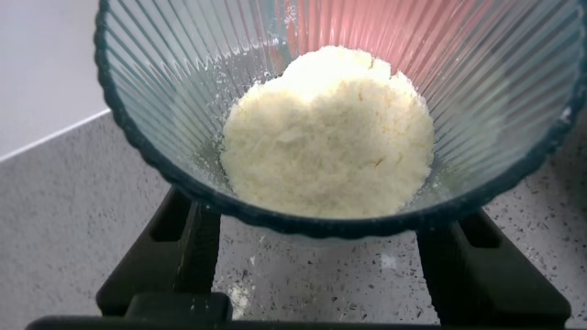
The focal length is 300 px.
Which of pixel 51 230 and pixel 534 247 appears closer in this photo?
pixel 534 247

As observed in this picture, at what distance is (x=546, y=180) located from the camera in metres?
0.203

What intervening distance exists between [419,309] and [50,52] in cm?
39.9

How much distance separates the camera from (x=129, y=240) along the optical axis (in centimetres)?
29.0

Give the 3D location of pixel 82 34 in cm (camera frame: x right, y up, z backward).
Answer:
(-20.0, 12.6, -28.5)

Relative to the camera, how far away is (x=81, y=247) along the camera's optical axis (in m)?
0.305

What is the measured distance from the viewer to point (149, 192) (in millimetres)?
305

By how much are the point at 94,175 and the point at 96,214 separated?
5.0 centimetres

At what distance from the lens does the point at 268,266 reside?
0.786ft

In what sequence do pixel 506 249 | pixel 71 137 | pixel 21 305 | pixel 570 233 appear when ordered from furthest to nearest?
pixel 71 137, pixel 21 305, pixel 570 233, pixel 506 249

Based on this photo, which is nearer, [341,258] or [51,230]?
[341,258]

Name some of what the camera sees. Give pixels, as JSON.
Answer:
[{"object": "powder", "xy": [331, 133]}, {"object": "cup", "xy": [165, 82]}]

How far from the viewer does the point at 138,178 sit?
0.315 metres

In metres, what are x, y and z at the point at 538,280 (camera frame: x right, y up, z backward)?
(0.058, -0.027, -0.068)

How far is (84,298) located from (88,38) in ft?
0.829

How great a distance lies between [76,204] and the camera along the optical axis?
1.081 feet

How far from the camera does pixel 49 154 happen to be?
0.376m

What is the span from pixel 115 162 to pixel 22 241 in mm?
139
